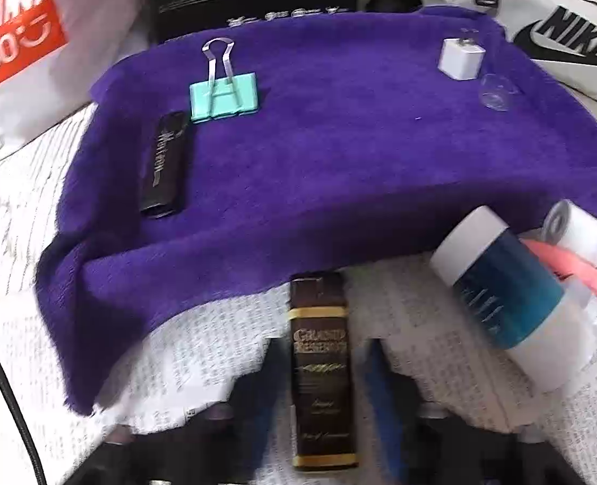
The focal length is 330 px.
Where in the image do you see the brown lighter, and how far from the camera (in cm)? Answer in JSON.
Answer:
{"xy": [324, 321], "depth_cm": 12.0}

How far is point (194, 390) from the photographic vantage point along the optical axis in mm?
118

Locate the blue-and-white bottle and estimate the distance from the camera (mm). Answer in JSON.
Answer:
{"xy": [507, 300], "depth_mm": 99}

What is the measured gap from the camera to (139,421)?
4.35 inches

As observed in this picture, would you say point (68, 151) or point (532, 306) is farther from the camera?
point (68, 151)

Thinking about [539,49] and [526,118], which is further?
[539,49]

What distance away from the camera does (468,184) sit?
0.384 feet

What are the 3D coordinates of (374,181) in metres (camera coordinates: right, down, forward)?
(0.038, -0.031, 0.163)

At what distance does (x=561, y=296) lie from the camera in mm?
91

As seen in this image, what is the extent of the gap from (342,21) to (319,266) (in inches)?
8.55

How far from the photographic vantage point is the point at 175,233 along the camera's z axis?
153 mm

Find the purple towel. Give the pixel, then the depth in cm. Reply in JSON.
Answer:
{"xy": [356, 171], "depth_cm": 16.7}

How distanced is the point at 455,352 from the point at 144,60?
0.283m

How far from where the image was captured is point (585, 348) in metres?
0.081

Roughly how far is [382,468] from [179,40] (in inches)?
11.76

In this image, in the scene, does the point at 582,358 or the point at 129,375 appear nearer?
the point at 582,358

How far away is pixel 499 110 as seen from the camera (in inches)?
7.86

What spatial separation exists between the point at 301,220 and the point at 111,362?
0.102 metres

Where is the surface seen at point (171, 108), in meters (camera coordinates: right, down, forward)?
(-0.092, -0.097, 0.212)

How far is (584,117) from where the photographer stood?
0.522ft
